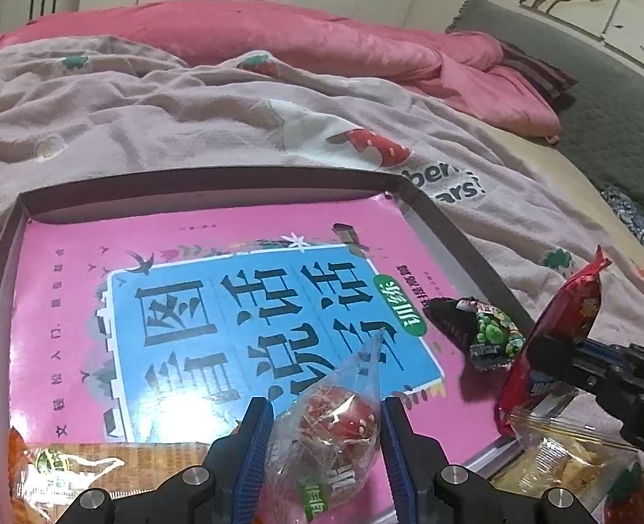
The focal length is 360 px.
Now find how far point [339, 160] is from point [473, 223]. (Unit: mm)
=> The distance is about 142 millimeters.
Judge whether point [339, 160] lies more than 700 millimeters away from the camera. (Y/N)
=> N
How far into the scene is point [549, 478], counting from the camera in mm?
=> Maybe 98 millimeters.
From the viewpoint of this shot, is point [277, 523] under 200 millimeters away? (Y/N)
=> Y
